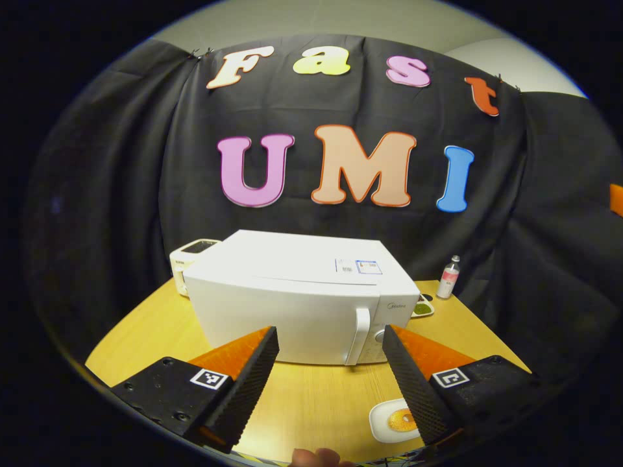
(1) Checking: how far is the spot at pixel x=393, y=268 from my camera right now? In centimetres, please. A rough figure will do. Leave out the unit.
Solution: 37
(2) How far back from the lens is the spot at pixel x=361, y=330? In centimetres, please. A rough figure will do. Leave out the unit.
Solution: 27
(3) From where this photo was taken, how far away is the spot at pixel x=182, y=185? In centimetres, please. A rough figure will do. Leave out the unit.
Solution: 72
